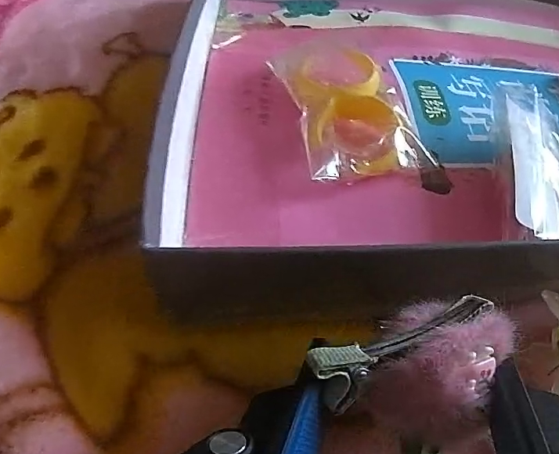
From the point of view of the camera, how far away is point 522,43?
0.271m

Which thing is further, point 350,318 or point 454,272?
point 350,318

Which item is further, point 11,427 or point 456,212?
point 456,212

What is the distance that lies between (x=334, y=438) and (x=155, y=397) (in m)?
0.054

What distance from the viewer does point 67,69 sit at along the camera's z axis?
0.775ft

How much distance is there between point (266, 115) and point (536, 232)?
12.2 cm

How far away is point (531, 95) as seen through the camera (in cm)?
22.5

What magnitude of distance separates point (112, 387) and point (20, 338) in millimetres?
36

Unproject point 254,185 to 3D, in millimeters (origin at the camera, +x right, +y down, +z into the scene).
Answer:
(-10, -16, 182)

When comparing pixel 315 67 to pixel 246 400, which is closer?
pixel 246 400

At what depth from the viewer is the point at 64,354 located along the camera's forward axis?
5.48 inches

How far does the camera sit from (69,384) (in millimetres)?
134

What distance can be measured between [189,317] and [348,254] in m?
0.055

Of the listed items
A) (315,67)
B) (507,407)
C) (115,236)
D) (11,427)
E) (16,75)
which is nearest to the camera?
(507,407)

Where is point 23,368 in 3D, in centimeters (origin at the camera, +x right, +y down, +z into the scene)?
(-8.2, 4.1, 13.0)

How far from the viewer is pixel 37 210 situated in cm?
17.3

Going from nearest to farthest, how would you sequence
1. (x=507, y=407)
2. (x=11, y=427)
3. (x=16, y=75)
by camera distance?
(x=507, y=407)
(x=11, y=427)
(x=16, y=75)

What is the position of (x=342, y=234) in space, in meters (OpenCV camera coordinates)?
(0.022, 0.003, 0.167)

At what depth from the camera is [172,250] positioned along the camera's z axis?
114 millimetres

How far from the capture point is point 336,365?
0.335 feet

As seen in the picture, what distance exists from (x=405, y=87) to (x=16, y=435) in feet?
0.701

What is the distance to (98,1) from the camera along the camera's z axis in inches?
11.28
